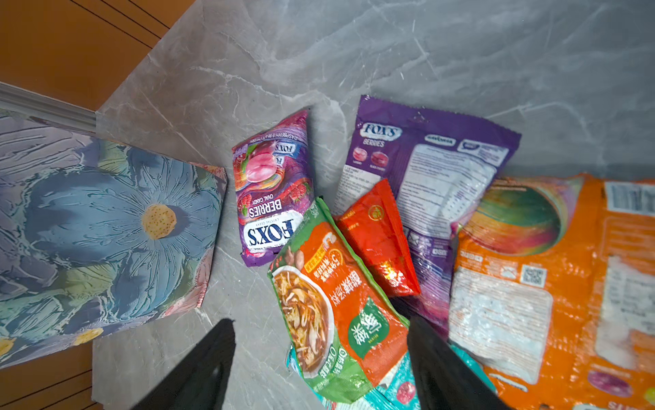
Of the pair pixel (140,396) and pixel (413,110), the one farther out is pixel (140,396).
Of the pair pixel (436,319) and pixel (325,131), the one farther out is pixel (325,131).
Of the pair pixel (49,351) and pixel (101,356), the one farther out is pixel (101,356).
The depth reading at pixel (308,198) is 25 cm.
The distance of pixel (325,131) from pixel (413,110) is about 10 cm.
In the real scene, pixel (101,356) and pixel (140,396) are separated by 19 cm, point to point.
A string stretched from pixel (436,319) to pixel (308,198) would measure 15 cm.
